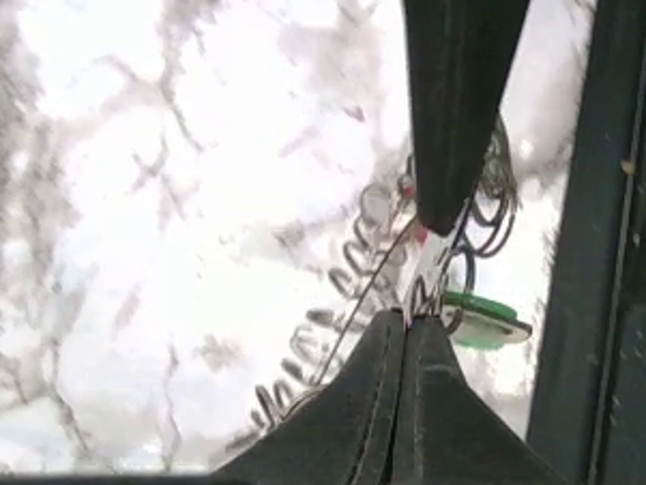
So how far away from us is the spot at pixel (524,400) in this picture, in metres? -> Its depth is about 0.375 metres.
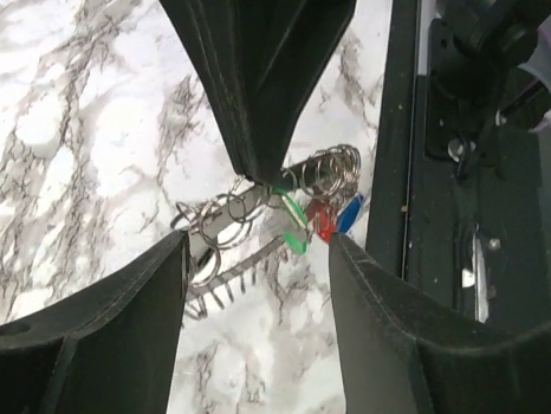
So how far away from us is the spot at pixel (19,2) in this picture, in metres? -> Its depth is about 0.533 metres.
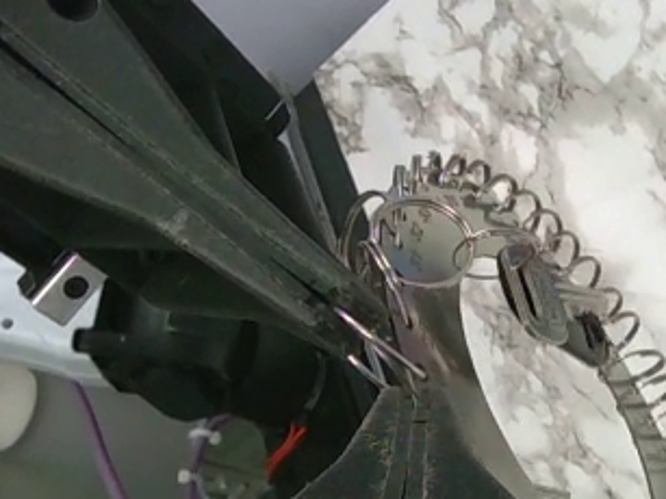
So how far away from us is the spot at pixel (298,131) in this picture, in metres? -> Its depth is about 0.676 metres.
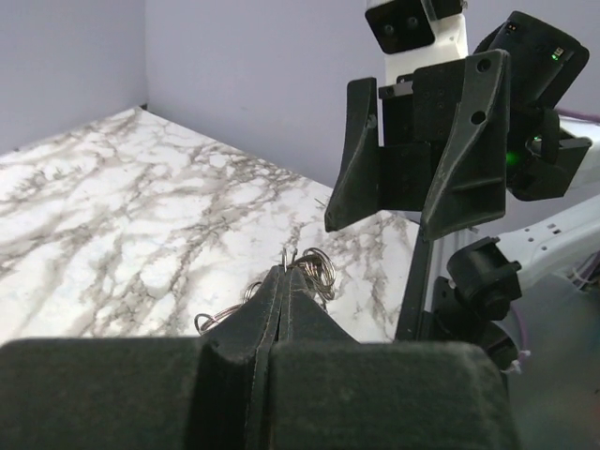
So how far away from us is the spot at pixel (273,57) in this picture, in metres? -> Its depth is about 0.739 metres.
